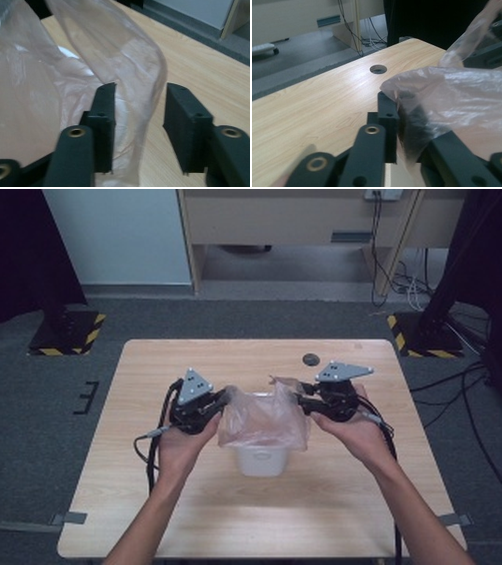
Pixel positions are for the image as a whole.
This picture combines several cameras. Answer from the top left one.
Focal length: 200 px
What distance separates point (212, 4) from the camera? Approximately 1.42 m
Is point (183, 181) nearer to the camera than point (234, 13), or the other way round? Point (183, 181)
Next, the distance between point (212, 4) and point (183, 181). Approximately 1.49 m
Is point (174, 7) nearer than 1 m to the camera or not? No
